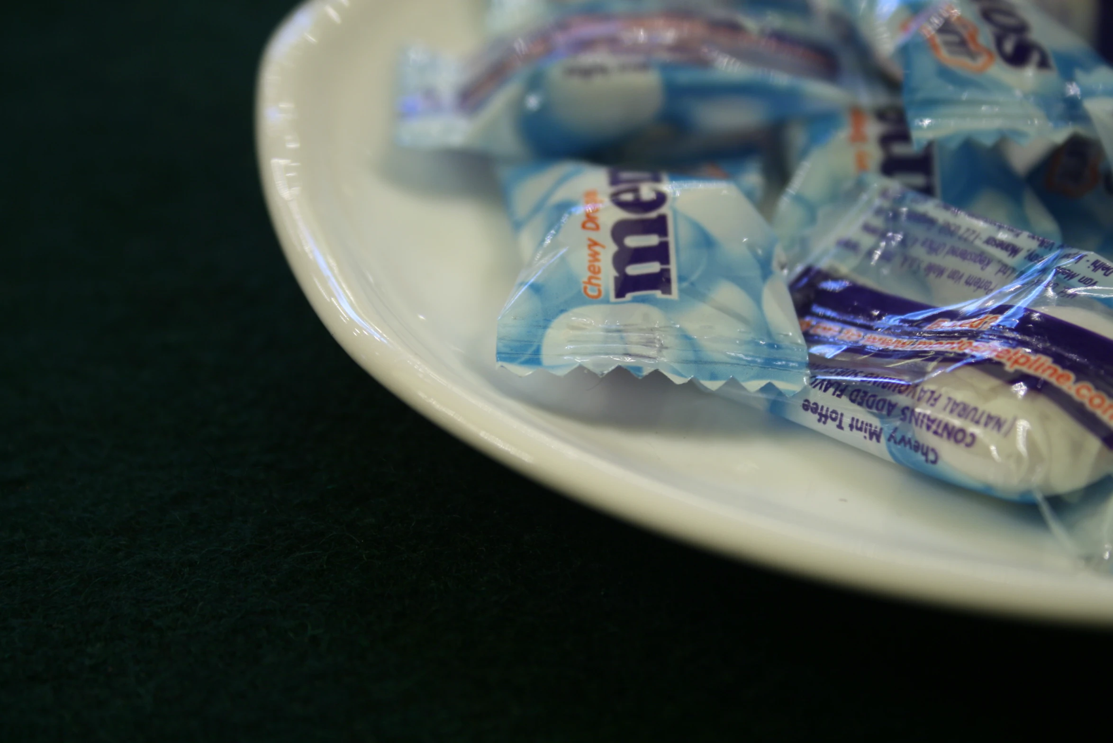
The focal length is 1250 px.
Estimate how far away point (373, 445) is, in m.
0.118
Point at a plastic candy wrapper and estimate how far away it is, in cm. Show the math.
Pixel: (627, 84)
Edge pixels: (400, 104), (857, 63)
Apparent span = sqrt((857 - 400)^2 + (104 - 63)^2) = 459 px
Physical span: about 5.0 cm
Distance from the camera = focal length * physical span / apparent span = 1250 * 5.0 / 459 = 13.6 cm
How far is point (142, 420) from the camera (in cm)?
12.3
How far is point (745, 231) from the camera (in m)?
0.118
